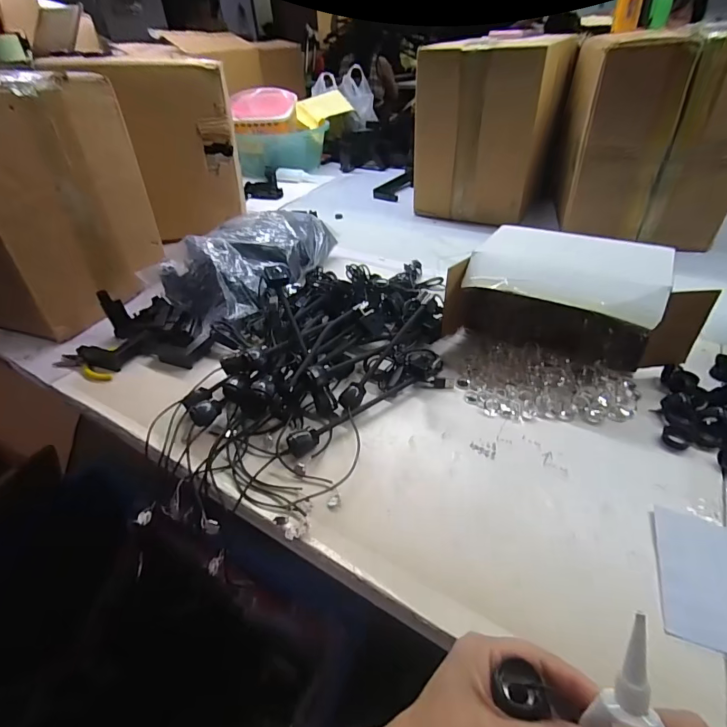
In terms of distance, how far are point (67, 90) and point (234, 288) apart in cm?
36.5

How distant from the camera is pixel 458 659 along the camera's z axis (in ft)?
0.810

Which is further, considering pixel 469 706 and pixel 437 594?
pixel 437 594

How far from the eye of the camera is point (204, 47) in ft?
4.814

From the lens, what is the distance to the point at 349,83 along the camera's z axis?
168.8cm

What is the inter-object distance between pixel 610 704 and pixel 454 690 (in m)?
0.078

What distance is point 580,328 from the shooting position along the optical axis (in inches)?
25.09

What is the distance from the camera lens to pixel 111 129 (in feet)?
2.288

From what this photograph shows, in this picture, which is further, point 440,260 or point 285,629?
point 440,260

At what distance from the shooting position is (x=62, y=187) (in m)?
0.645

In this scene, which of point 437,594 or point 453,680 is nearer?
point 453,680

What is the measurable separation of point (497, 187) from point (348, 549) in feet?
2.767

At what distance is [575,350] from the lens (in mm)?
623

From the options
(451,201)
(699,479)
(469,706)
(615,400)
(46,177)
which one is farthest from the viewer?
(451,201)

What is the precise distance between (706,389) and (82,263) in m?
0.931

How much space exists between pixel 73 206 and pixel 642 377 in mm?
875

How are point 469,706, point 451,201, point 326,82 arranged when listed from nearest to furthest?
point 469,706 < point 451,201 < point 326,82

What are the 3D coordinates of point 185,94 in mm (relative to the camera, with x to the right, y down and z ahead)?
(-361, -546, 853)

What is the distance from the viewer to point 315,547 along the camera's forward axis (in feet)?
1.301

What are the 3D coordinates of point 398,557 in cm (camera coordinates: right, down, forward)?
(3.2, 17.8, 38.4)

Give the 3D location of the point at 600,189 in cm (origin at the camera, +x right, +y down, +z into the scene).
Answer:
(45.8, -33.6, 80.9)

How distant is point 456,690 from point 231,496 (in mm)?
292

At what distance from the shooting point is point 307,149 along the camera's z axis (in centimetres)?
144.8
